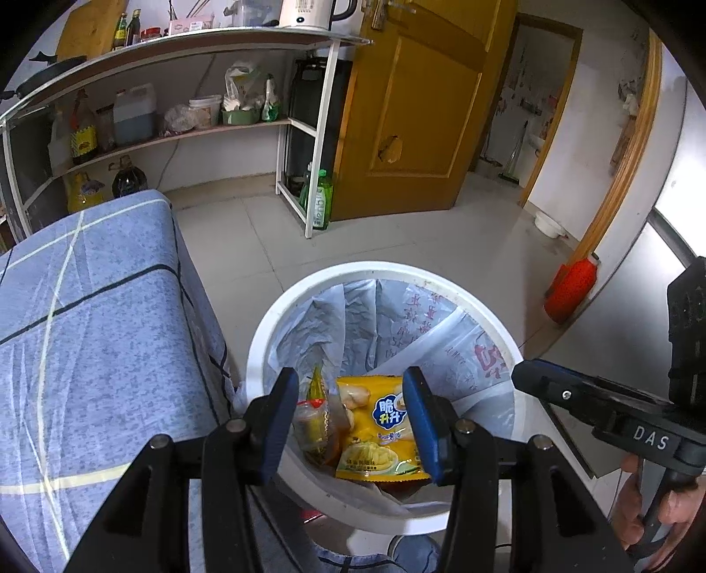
1. distance the white shelf rack @ <318, 132> and the yellow door @ <419, 110>
A. 48.8 cm
B. 107.2 cm
A
2. distance the green bottle @ <322, 199> and the yellow snack packet @ <375, 441>
A. 291.1 cm
B. 194.6 cm
C. 87.0 cm
D. 130.1 cm
C
3. distance the spot at pixel <380, 226> and the white trash bin @ <265, 335>
A. 382.2 cm
B. 53.5 cm
C. 103.1 cm
D. 198.5 cm
C
4. distance the spot at pixel <344, 282> and the spot at pixel <166, 176>
A. 112.0 cm
B. 235.0 cm
A
5. distance the spot at pixel <483, 448> and the spot at pixel <494, 118>
A. 185.4 cm
B. 316.3 cm
B
6. distance the spot at pixel <297, 128> and the spot at pixel <345, 209>
A. 21.9 cm
B. 39.6 cm
B
7. Depth of the white trash bin @ <265, 335> from the viewer?
A. 28.6 cm
B. 19.5 cm
C. 13.4 cm
B
